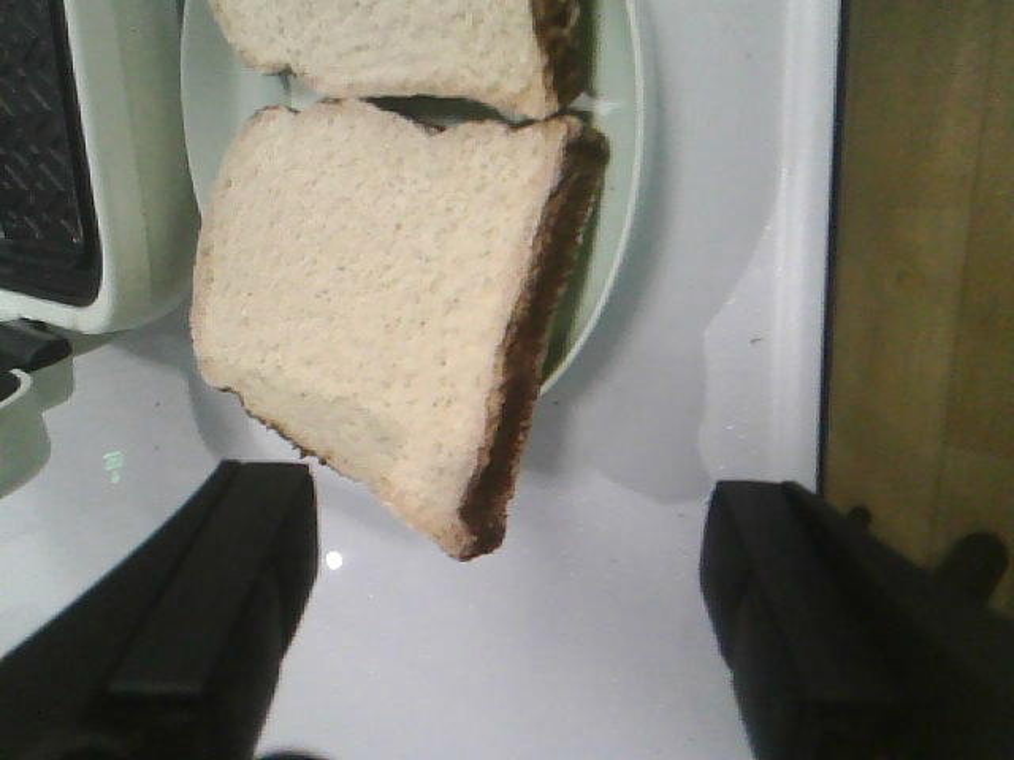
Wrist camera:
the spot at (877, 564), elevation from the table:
9cm.
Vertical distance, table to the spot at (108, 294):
6cm.
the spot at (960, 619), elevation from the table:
9cm.
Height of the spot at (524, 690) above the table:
0cm.
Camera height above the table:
17cm.
